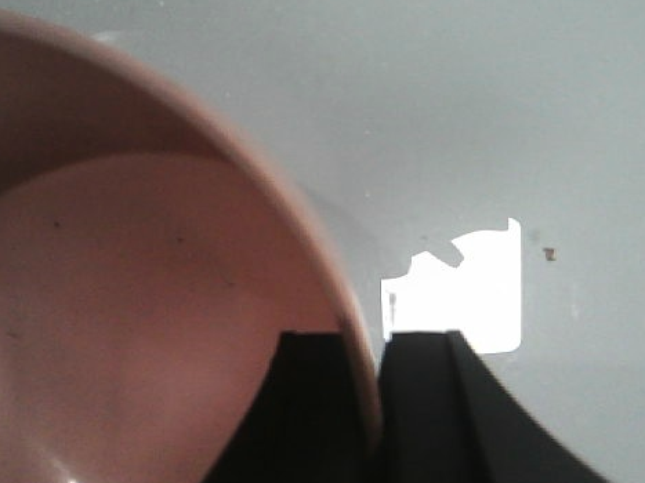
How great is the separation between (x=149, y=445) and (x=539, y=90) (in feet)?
0.431

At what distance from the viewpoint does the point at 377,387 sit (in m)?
0.098

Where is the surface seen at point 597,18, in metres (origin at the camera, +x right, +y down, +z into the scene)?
(0.070, -0.057, 0.167)

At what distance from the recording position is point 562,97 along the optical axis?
0.171m

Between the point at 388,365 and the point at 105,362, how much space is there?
0.315 ft

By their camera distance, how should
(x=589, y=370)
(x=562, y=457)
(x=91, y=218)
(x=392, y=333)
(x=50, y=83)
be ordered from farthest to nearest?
(x=589, y=370), (x=91, y=218), (x=50, y=83), (x=392, y=333), (x=562, y=457)

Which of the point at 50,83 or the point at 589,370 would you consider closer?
the point at 50,83

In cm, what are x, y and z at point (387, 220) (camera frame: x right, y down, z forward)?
(1.7, -0.6, 17.6)

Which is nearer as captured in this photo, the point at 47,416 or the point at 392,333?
the point at 392,333

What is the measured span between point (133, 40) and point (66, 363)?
80 millimetres

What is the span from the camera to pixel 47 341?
0.562 ft

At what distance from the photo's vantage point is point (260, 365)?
170mm

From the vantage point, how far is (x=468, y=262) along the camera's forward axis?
179 millimetres

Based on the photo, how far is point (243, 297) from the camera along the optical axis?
0.559ft

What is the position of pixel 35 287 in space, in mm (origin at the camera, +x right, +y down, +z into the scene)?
(-68, 11, 169)

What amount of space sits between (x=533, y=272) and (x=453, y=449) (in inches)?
4.24

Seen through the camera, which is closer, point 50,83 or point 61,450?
point 50,83

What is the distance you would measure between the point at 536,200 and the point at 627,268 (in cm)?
3.3

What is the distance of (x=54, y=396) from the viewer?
0.171 m

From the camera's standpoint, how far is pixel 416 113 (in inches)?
6.70

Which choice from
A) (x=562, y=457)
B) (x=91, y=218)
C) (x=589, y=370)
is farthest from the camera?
(x=589, y=370)

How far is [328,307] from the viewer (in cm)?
17.3

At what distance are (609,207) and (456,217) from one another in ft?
0.138
